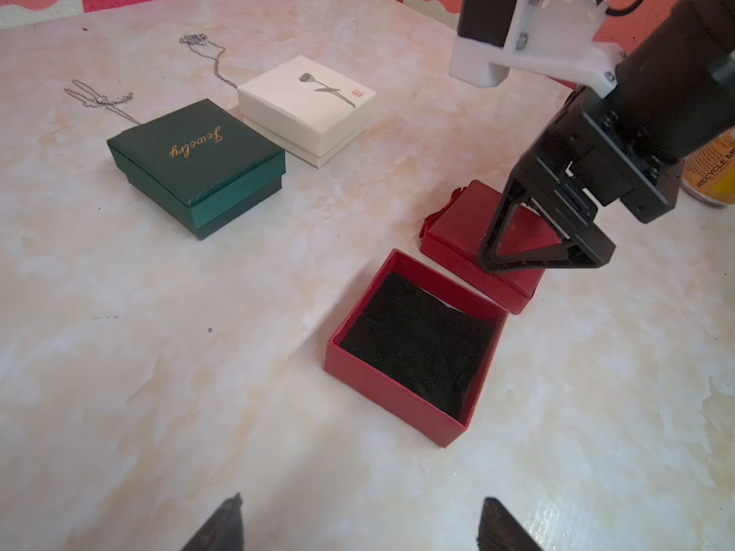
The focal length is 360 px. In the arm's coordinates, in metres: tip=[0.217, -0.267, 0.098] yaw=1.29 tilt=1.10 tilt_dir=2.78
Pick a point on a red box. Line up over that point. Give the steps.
Red box: pixel (384, 393)
Going straight down, the gripper lands at: (336, 542)
Offset right in the picture ≈ 0.023 m
Offset up in the picture ≈ 0.065 m
Picture right, in the arm's axes = (cos(yaw), sin(yaw)) = (cos(1.29), sin(1.29)) = (0.277, 0.961)
Picture up, in the arm's axes = (-sin(yaw), cos(yaw)) = (-0.961, 0.277)
Move = offset right × picture right + offset up × picture up = 0.023 × (0.277, 0.961) + 0.065 × (-0.961, 0.277) = (-0.056, 0.040) m
Goal = tip + move = (0.217, -0.267) + (-0.056, 0.040) = (0.161, -0.227) m
Distance to move = √((-0.056)² + 0.040²) = 0.069 m
Lined up to begin with (within 0.02 m)? 0.069 ≥ 0.02, so no
